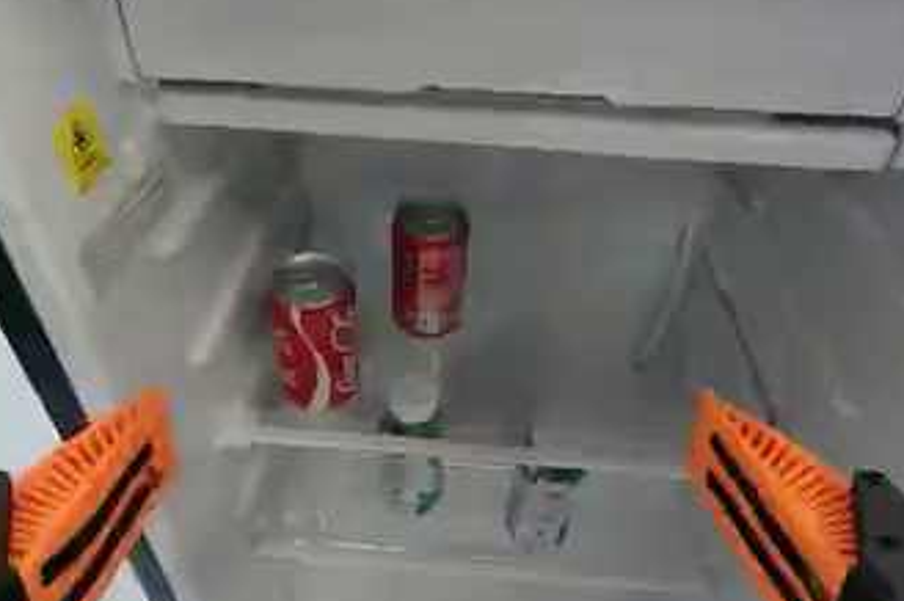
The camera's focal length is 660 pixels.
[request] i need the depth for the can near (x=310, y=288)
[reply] Estimated at 42.6 centimeters.
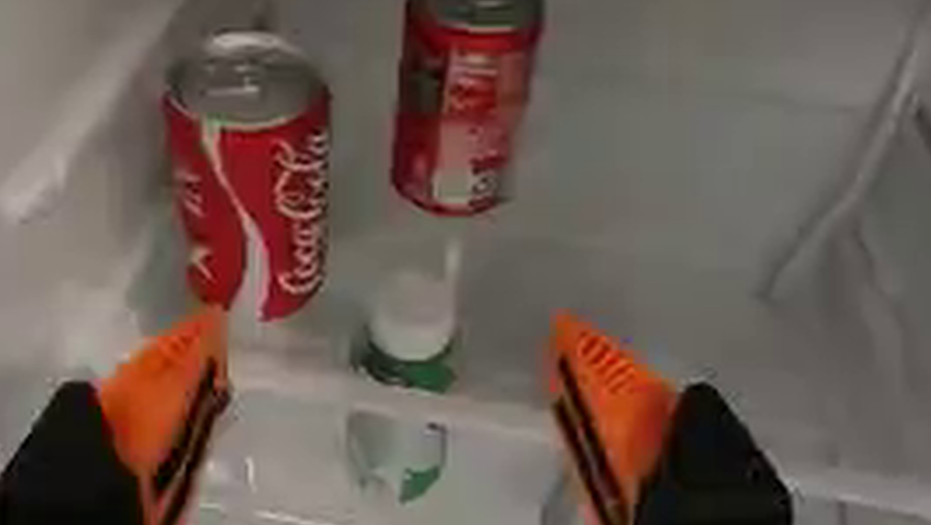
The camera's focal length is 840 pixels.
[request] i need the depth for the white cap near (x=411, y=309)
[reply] Estimated at 38.8 centimeters.
